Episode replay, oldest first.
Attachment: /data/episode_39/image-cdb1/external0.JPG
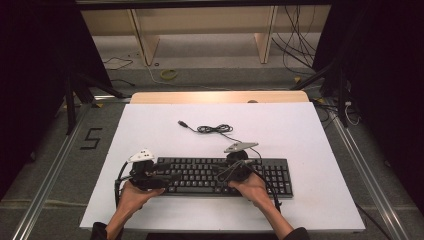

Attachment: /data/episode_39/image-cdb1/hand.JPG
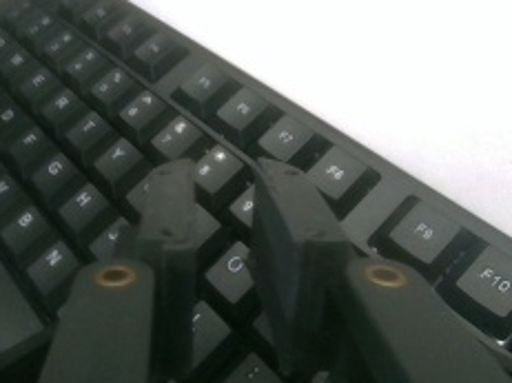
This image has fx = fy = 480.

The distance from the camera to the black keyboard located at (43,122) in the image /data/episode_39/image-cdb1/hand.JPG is 17.5 centimetres.
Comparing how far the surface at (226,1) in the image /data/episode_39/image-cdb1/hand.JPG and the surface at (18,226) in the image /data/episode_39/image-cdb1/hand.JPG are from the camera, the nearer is the surface at (18,226) in the image /data/episode_39/image-cdb1/hand.JPG.
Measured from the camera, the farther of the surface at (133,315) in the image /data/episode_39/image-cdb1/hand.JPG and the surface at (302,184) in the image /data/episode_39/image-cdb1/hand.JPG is the surface at (302,184) in the image /data/episode_39/image-cdb1/hand.JPG.
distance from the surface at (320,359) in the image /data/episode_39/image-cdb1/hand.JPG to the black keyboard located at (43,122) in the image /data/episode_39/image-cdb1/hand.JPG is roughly 14.1 centimetres
